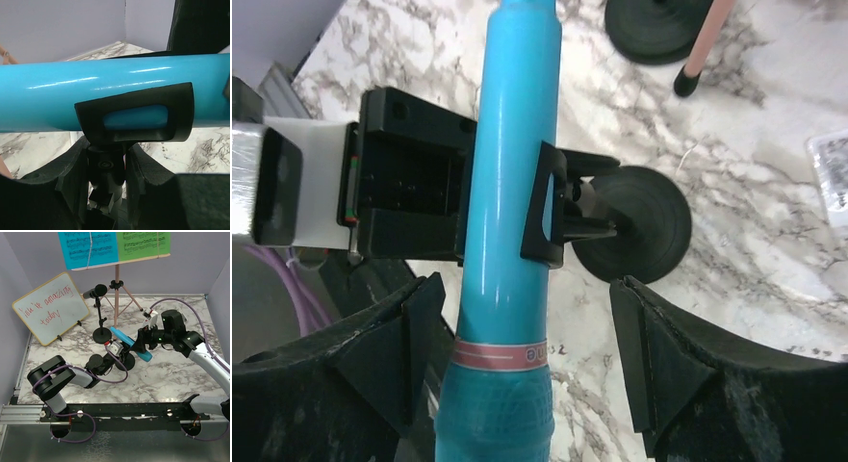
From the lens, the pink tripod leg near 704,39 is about 0.29 metres away.
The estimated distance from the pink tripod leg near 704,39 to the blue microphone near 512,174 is 0.24 metres.
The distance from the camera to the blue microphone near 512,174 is 0.14 metres.
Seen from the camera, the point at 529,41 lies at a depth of 0.14 metres.
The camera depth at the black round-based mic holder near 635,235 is 0.33 metres.
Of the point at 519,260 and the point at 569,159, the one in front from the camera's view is the point at 519,260.
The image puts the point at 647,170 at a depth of 0.33 metres.
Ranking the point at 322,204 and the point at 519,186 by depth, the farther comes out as the point at 322,204.
